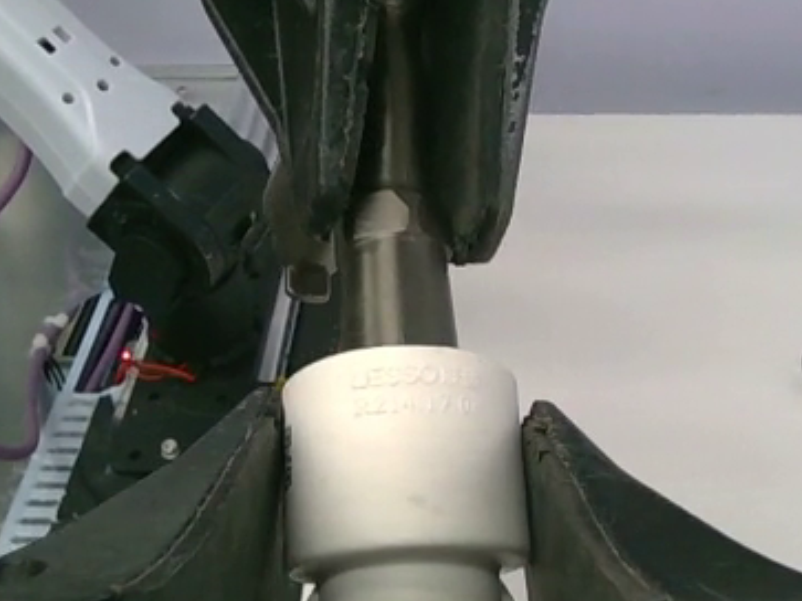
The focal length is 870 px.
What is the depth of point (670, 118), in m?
0.675
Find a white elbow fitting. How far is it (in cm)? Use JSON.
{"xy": [405, 509], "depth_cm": 11.3}
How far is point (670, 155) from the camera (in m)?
0.642
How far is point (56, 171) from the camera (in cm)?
41.6
